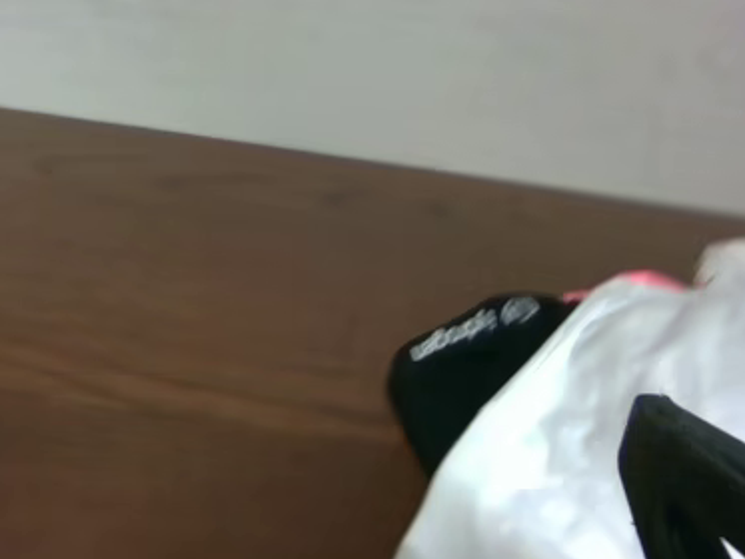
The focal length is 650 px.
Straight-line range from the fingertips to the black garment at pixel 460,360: 25 centimeters.
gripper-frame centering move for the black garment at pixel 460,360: Right: 8 centimeters, then down: 14 centimeters.
